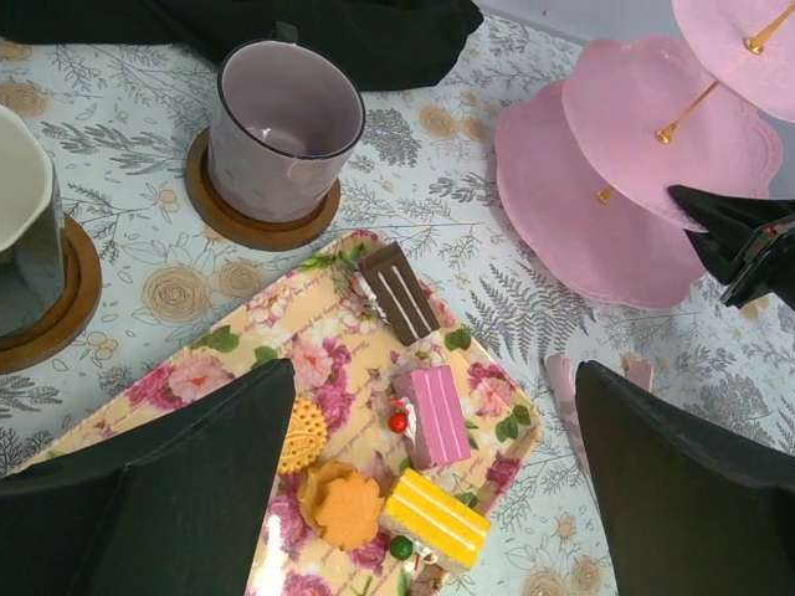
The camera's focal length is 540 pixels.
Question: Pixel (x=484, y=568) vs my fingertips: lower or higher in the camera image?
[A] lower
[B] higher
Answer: A

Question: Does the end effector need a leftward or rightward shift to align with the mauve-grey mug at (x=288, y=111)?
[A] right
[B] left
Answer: B

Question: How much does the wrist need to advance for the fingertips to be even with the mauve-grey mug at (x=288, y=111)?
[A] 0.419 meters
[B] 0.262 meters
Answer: B

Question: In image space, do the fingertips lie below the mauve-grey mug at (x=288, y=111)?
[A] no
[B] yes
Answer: B

